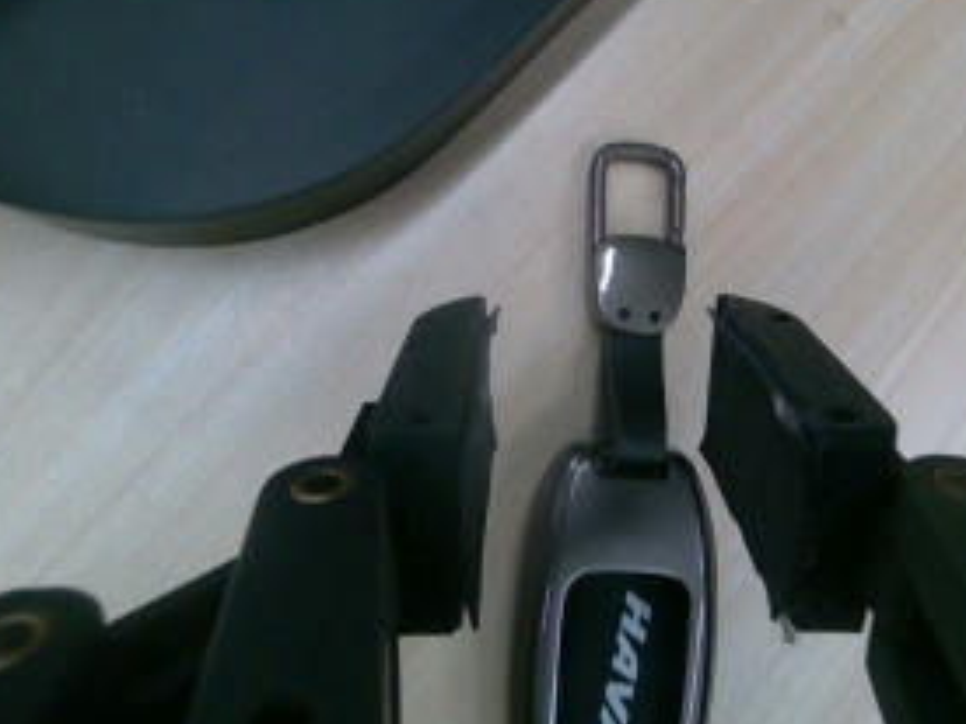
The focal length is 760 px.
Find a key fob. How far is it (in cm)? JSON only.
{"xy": [617, 557], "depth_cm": 14.6}
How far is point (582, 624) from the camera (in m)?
0.144
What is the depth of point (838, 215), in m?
0.179
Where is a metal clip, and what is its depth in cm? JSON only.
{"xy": [638, 260], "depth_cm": 16.1}
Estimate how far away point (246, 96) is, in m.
0.159
